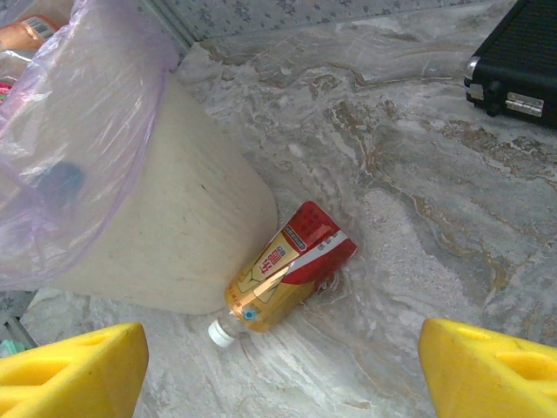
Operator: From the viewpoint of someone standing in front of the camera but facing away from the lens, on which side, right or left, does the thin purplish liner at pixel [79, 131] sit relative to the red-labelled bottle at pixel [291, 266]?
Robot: left
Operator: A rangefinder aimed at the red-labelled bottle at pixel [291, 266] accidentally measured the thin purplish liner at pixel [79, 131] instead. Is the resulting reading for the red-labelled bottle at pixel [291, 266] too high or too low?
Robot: too low
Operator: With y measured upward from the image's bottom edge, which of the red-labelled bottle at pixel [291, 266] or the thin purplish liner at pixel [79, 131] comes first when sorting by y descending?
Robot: the thin purplish liner
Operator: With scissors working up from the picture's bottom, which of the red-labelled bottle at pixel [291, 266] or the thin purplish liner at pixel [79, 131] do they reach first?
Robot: the red-labelled bottle
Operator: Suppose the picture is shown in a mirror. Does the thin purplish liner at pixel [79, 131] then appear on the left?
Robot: no
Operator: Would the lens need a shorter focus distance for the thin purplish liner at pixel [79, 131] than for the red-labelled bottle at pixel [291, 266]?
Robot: yes
